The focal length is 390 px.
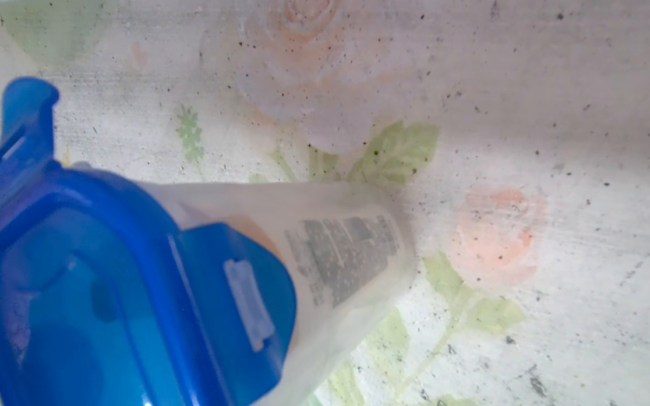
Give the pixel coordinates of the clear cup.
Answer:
(342,254)

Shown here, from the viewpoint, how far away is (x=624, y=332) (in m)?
0.159

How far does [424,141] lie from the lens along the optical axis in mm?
197

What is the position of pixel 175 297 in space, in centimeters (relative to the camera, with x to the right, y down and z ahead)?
(-2.8, 1.7, 7.6)

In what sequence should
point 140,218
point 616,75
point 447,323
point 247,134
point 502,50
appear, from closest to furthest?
1. point 140,218
2. point 616,75
3. point 502,50
4. point 447,323
5. point 247,134

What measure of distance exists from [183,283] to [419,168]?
147 mm

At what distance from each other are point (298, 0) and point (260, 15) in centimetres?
2.7

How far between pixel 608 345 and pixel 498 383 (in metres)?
0.054

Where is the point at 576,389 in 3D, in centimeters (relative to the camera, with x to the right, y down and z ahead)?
(12.0, 8.2, 17.0)

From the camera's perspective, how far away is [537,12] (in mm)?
168

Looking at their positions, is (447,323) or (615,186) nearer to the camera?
(615,186)

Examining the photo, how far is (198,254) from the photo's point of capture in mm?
82

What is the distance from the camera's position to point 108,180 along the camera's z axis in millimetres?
84

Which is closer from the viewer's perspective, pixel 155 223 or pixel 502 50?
pixel 155 223

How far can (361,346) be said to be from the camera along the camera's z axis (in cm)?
22.5

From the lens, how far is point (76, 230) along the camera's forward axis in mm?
85

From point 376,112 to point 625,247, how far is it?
130 millimetres

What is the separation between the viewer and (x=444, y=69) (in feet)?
0.621
